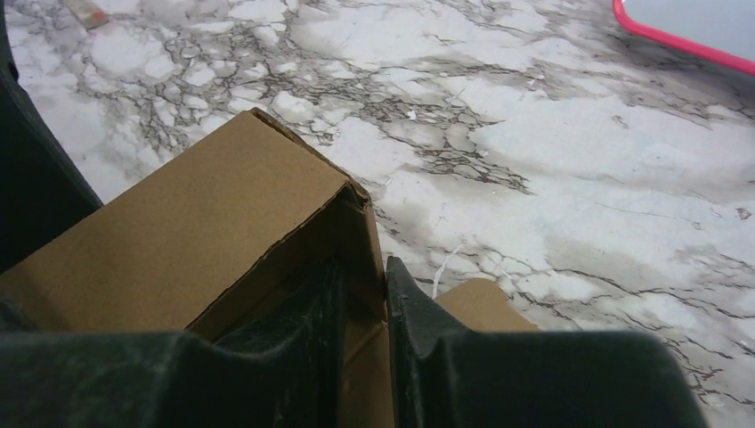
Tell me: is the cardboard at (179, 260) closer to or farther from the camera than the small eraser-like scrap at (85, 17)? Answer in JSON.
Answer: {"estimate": "closer"}
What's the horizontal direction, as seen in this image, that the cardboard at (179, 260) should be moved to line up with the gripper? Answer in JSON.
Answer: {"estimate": "right"}
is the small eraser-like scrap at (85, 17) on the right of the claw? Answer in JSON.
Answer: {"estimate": false}
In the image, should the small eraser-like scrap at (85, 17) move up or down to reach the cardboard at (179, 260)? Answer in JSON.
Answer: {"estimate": "down"}
